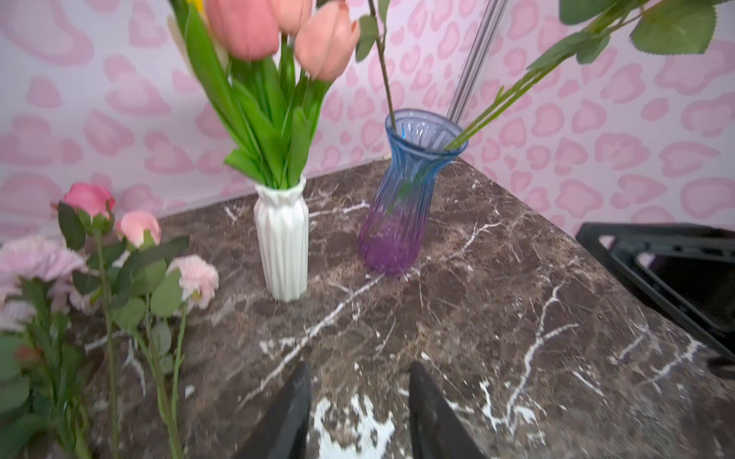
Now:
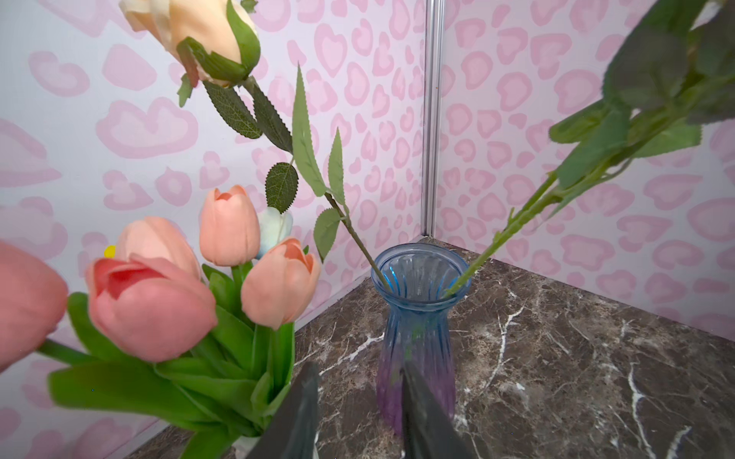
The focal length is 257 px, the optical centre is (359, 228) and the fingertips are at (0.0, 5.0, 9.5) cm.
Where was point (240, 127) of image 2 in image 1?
out of view
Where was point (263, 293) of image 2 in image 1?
[315, 36]
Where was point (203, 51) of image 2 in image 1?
out of view
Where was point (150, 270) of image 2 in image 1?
out of view
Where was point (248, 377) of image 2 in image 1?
[278, 135]
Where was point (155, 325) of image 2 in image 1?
[247, 11]
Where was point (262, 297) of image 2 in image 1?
[312, 40]
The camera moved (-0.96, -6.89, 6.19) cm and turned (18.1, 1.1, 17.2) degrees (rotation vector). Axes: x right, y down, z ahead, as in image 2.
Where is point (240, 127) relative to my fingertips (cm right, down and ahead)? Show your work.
In image 1: out of view, so can't triangulate
Depth by eye ≈ 17.8 cm
Right of the camera ≈ -8.2 cm
Down from the camera ≈ -6.5 cm
From the fingertips = (right, down, depth) − fingertips = (-8.2, -6.5, 17.8) − (0.0, 5.0, 9.5) = (-8.2, -11.5, 8.3) cm
Between the fingers? no
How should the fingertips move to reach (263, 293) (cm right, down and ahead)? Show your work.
In image 1: (315, 36)
Lens distortion: small, but non-square pixels can throw off triangulation
Depth by eye ≈ 11.4 cm
Right of the camera ≈ -4.2 cm
Down from the camera ≈ 2.7 cm
From the fingertips = (right, down, depth) − fingertips = (-4.2, 2.7, 11.4) − (0.0, 5.0, 9.5) = (-4.2, -2.3, 1.9) cm
Between the fingers? no
